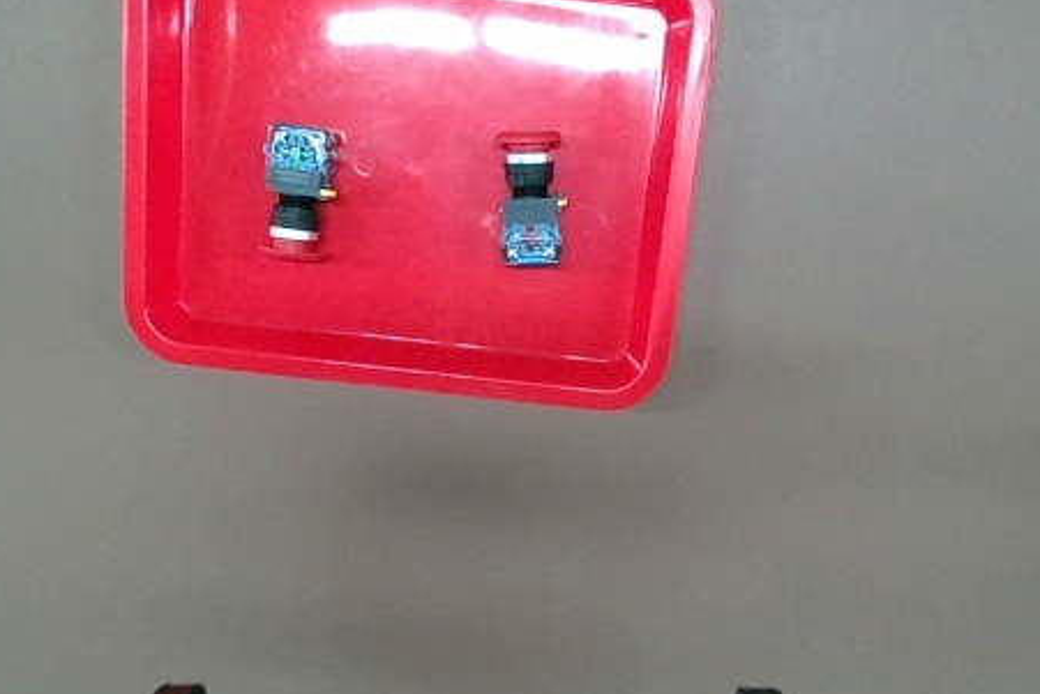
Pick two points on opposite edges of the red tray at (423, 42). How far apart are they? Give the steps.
Real size ≈ 32.9 cm
Opposite edges: (127, 125), (691, 186)
Size in the image = √((691 − 127)² + (186 − 125)²) = 567 px
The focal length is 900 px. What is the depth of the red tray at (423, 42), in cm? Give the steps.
Distance from the camera = focal length × real size / size in the image = 900 × 32.9 / 567 = 52.2 cm
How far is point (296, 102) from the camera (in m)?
0.538
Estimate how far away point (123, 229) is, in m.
0.528
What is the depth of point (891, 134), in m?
0.537
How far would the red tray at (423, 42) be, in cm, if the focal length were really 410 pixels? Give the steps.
Distance from the camera = focal length × real size / size in the image = 410 × 32.9 / 567 = 23.8 cm
